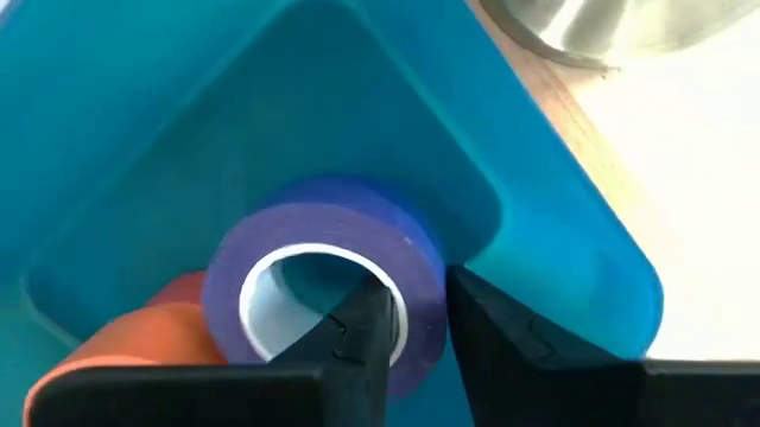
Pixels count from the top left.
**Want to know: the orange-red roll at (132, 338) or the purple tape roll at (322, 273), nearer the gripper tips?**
purple tape roll

